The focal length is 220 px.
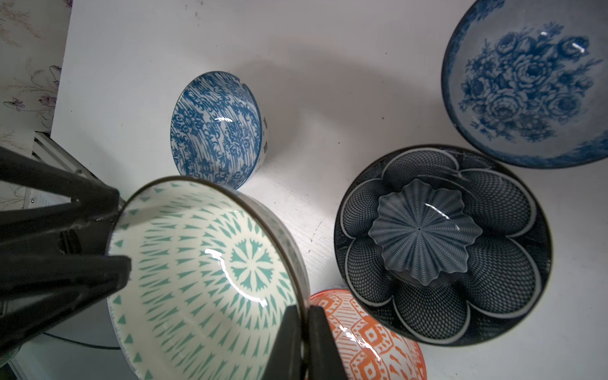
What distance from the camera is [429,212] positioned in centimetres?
17.2

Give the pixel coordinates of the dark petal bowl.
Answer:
[442, 244]

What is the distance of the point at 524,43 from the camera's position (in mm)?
172

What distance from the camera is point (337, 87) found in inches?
9.28

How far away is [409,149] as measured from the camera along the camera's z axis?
13.5cm

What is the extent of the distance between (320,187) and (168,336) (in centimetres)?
17.5

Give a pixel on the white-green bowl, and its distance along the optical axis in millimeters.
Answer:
(203, 275), 148 millimeters

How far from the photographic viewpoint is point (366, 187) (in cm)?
15.7

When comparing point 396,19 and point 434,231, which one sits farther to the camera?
point 396,19

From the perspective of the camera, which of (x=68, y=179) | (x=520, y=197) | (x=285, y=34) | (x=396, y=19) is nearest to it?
(x=68, y=179)

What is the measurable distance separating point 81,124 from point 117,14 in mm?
192

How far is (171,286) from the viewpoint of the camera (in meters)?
0.138

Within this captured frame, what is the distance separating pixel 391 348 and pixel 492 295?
0.118 metres

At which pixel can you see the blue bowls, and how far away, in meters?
[217, 129], 0.275 meters

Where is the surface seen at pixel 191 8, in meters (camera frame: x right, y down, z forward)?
(-0.151, -0.227, 0.297)

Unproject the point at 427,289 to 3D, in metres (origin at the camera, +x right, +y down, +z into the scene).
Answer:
(0.089, 0.067, 0.164)

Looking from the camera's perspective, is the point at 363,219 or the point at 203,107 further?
the point at 203,107

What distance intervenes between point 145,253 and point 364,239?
147 millimetres

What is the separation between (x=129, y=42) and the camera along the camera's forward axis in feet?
1.127

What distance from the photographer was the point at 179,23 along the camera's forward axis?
1.005ft
